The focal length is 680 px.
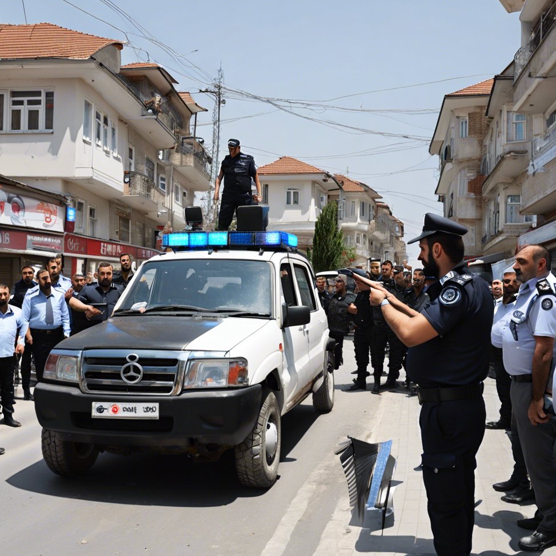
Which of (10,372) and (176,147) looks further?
(176,147)

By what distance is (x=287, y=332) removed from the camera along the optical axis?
6736mm

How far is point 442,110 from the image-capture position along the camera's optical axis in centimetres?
3980

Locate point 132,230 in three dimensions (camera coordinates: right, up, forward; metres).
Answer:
(-7.03, 2.30, 32.85)

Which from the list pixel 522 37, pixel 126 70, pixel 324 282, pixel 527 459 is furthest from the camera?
pixel 126 70

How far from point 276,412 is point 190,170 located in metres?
34.4

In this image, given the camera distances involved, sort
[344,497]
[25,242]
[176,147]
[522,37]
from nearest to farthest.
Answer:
[344,497] → [25,242] → [522,37] → [176,147]

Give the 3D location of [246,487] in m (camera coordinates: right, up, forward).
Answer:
(-0.27, -1.80, 5.82)

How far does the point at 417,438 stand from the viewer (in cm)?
771

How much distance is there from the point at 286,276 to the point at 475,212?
35.3 m

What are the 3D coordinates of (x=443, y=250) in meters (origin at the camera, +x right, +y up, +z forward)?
(0.92, 0.16, 3.79)

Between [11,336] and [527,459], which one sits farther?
[11,336]

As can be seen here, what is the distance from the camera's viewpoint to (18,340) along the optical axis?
9.12 metres

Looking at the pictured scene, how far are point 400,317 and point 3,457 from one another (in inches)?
204

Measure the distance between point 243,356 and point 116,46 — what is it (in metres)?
23.8

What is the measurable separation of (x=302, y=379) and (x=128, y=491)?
2239mm

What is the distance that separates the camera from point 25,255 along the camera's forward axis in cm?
1962

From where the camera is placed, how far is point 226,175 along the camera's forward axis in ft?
31.4

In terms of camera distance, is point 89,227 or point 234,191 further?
point 89,227

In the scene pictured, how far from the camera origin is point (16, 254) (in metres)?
19.1

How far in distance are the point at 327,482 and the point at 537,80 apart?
17.4m

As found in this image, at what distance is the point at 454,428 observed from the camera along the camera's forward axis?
3713 millimetres

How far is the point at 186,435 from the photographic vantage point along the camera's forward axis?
5.19 meters
